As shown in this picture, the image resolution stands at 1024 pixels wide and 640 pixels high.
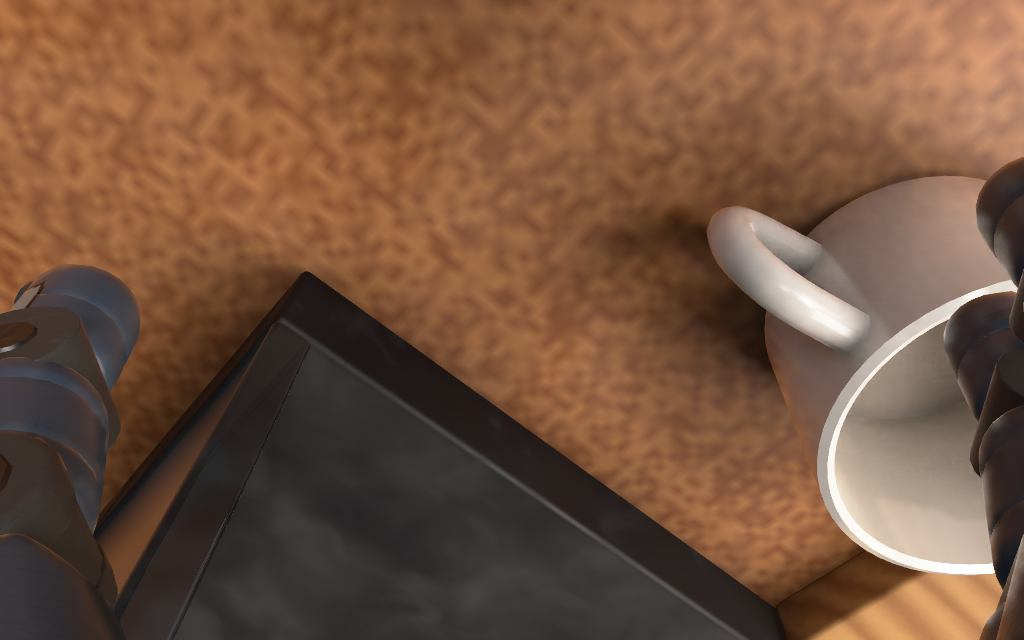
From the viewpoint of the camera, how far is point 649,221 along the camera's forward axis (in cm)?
23.1

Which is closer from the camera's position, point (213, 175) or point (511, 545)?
point (213, 175)

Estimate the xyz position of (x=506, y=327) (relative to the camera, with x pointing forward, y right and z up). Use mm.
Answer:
(250, -2, -2)

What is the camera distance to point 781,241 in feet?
0.688

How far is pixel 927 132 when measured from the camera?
8.46 inches

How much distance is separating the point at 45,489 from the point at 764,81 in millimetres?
190

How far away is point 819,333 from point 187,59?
0.575ft

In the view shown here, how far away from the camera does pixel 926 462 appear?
239mm

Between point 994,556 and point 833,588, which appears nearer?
point 994,556

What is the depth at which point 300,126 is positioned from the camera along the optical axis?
0.219 metres

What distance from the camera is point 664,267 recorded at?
0.238 meters

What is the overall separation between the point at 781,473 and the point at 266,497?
0.571 ft

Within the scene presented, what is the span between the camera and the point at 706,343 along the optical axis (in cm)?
25.1

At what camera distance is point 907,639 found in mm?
286

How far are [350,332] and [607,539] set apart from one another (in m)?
0.106

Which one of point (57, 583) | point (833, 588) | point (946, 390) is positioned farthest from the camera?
point (833, 588)

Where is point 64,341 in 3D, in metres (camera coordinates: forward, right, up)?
(0.105, -0.060, -0.003)

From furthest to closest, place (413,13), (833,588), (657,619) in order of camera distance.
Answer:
1. (833,588)
2. (657,619)
3. (413,13)

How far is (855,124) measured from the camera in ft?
0.703

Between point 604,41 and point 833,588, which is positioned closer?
point 604,41

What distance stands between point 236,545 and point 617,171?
0.172 m

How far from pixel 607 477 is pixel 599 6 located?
0.517ft

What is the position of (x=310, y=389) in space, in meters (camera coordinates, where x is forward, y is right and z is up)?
(0.228, -0.058, -0.020)
